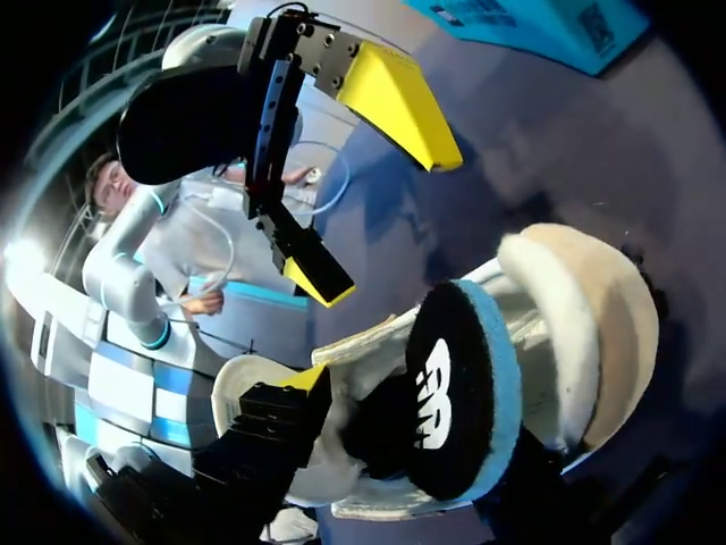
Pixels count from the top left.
1. Say how much deeper the spot at pixel x=330, y=242 sits than the spot at pixel x=506, y=102.
~13.6 inches
2. Say how much deeper the spot at pixel x=340, y=128 sits than the spot at pixel x=432, y=179.
~58.9 inches
3. Say how much deeper the spot at pixel x=213, y=208 sits than the spot at pixel x=309, y=338.
~3.5 inches
